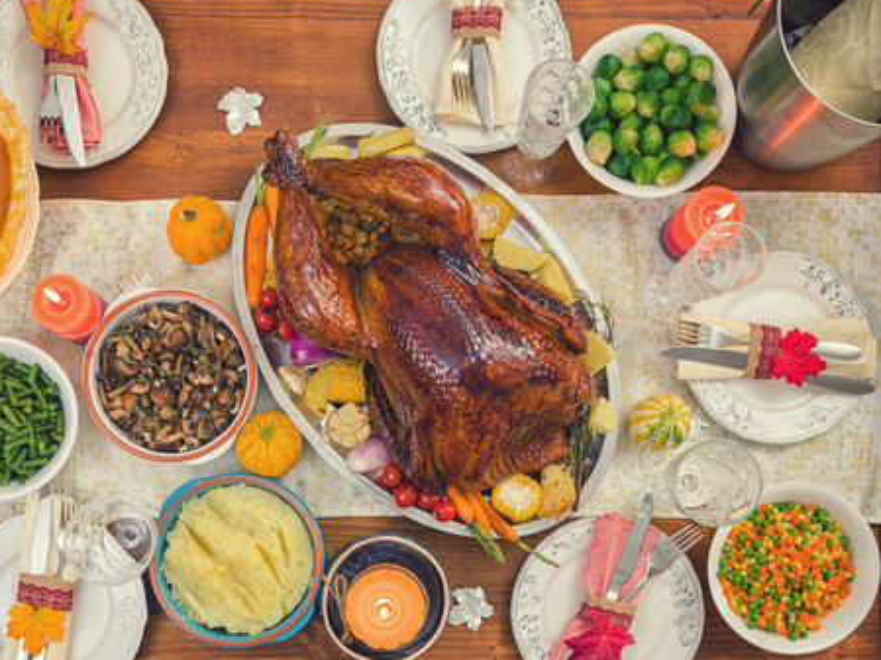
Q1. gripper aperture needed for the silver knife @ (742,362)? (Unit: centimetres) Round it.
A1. Approx. 2 cm.

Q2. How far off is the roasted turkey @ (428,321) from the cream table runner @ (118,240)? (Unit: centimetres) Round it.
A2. Approx. 38 cm.

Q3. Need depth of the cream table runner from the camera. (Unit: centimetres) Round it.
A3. Approx. 102 cm.

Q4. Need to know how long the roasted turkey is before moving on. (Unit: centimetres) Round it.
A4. Approx. 45 cm.

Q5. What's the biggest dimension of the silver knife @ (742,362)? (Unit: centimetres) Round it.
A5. Approx. 24 cm.

